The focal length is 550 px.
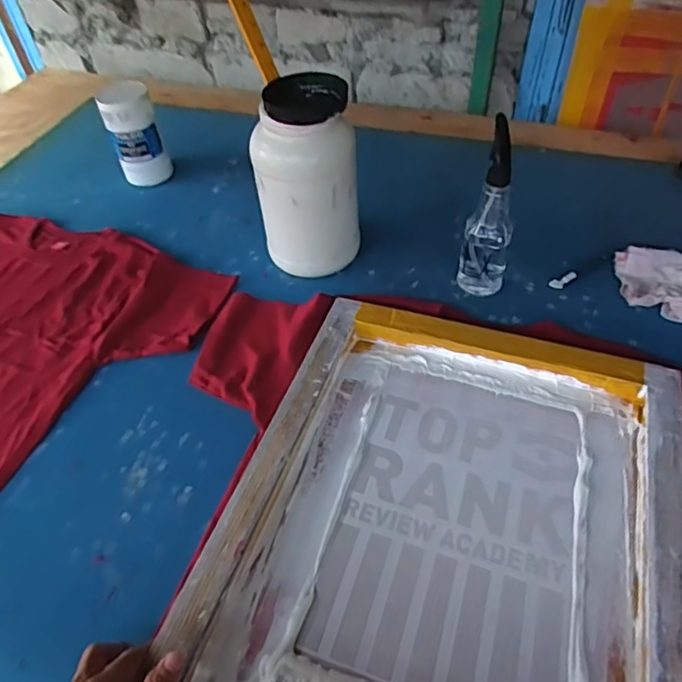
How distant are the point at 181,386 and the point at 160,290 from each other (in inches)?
7.62

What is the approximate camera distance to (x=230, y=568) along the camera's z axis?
1.812 feet

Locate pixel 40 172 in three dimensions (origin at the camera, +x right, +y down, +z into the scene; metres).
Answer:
(-0.648, -0.364, 1.186)

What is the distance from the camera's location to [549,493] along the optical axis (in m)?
0.622

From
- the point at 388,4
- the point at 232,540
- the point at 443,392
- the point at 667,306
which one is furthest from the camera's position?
the point at 388,4

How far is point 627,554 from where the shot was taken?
0.572 m

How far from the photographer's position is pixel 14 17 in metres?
1.690

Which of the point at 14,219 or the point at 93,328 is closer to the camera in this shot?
the point at 93,328

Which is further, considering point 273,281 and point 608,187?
point 608,187

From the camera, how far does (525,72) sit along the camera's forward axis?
1.289 m

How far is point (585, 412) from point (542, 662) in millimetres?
302

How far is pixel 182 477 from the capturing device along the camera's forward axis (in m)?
0.662

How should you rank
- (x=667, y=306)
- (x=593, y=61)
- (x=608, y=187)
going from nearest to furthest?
(x=667, y=306), (x=608, y=187), (x=593, y=61)

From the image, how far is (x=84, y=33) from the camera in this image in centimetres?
160.6

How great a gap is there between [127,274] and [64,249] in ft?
0.557

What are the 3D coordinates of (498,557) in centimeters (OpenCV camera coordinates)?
(16.6, 22.7, 57.8)

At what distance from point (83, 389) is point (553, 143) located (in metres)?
1.007

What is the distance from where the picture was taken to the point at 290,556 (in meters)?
0.587

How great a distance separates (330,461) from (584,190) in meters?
0.711

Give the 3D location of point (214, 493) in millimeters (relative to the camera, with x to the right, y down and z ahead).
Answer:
(-148, 179, 644)

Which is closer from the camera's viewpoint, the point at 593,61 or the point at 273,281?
the point at 273,281

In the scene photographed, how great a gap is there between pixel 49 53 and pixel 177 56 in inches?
16.99

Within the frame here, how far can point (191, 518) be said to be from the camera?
626 millimetres
